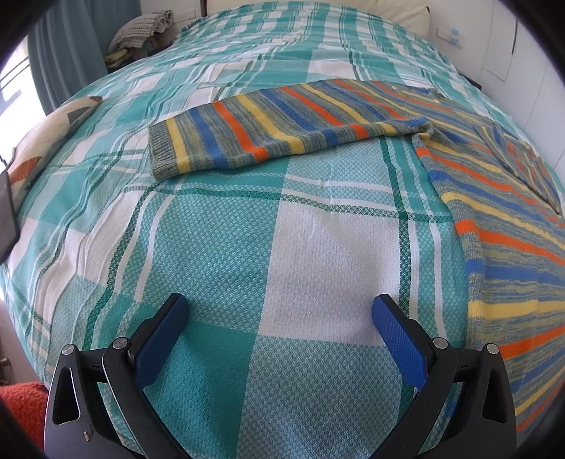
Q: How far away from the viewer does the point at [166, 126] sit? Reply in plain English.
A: Along the camera's viewing axis, the point at [166, 126] is 6.8 inches out.
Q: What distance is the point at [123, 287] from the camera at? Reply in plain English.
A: In this image, the depth of the point at [123, 287] is roughly 3.8 inches.
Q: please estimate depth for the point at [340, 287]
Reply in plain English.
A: Along the camera's viewing axis, the point at [340, 287] is 3.8 inches out.
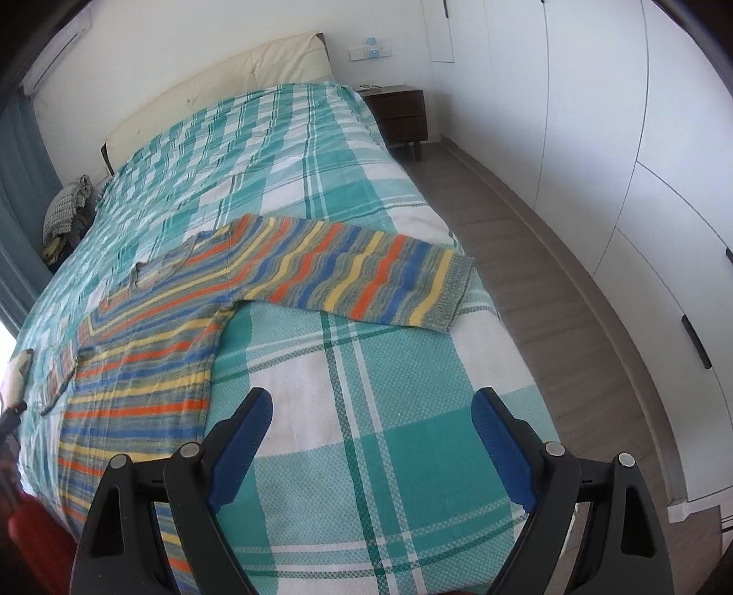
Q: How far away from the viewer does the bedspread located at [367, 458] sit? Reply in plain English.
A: Along the camera's viewing axis, the bedspread located at [367, 458] is 6.9 inches out.
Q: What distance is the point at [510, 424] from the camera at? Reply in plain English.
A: In this image, the depth of the point at [510, 424] is roughly 3.2 inches.
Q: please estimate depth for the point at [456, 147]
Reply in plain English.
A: Along the camera's viewing axis, the point at [456, 147] is 57.5 inches out.
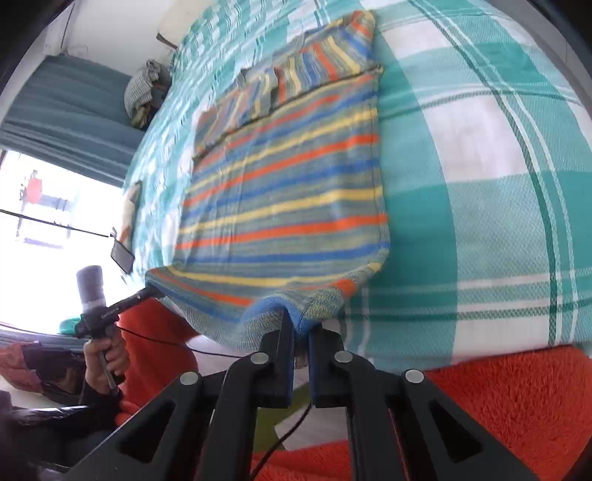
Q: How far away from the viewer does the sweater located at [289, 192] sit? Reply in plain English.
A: Along the camera's viewing axis, the sweater located at [289, 192] is 9.0 inches out.
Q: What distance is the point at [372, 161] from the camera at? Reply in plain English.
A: In this image, the depth of the point at [372, 161] is roughly 7.0 inches.
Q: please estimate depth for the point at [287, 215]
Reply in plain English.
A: Along the camera's viewing axis, the point at [287, 215] is 8.9 inches out.
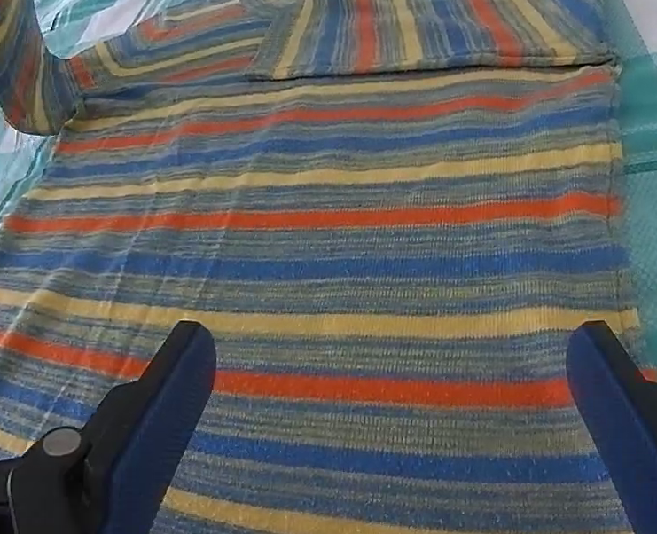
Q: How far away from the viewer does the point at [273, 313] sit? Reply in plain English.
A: Along the camera's viewing axis, the point at [273, 313] is 8.8 inches out.
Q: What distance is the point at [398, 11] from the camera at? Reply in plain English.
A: In this image, the depth of the point at [398, 11] is roughly 13.5 inches.
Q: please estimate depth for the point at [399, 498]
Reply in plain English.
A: Along the camera's viewing axis, the point at [399, 498] is 6.6 inches out.
